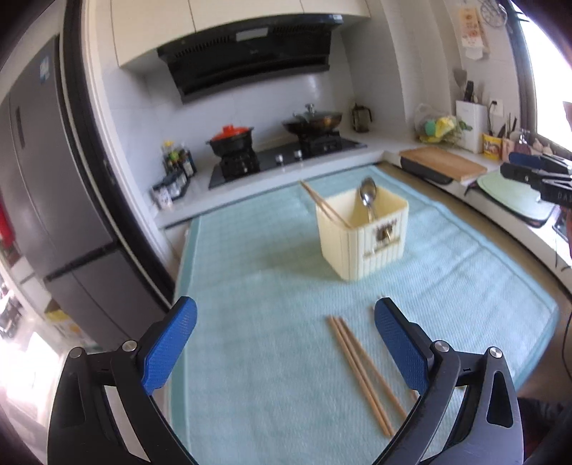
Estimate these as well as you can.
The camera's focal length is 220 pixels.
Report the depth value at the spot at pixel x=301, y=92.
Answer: 116.2 cm
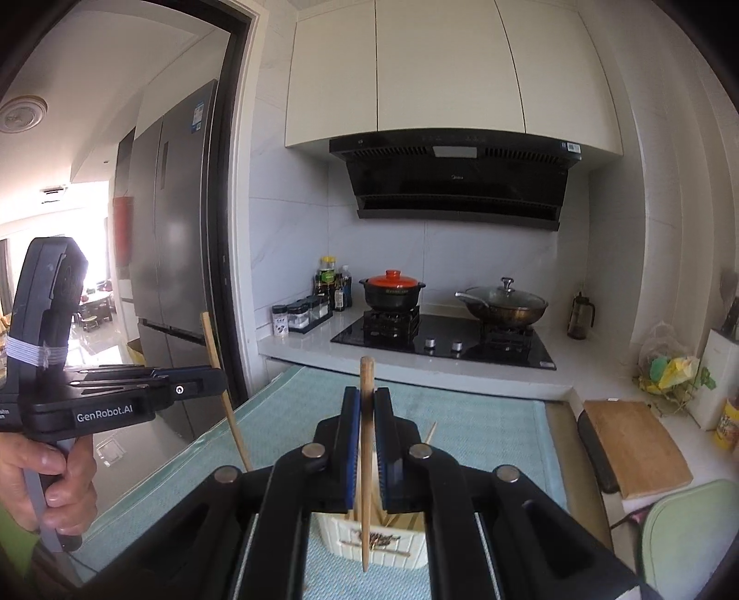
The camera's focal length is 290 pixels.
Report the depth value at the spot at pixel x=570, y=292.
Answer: 103.9 cm
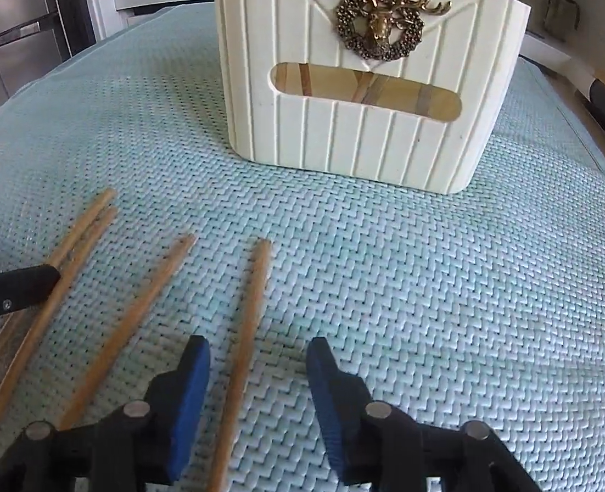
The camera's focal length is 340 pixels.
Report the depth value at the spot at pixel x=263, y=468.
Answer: 9.9 cm
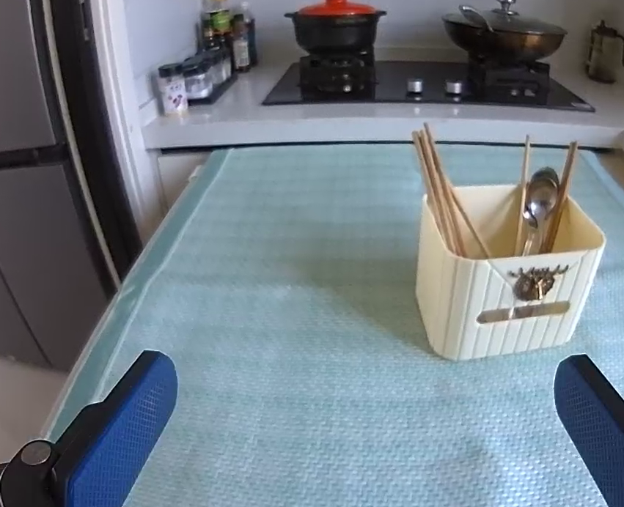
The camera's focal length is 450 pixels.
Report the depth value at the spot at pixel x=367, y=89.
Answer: 98.9 cm
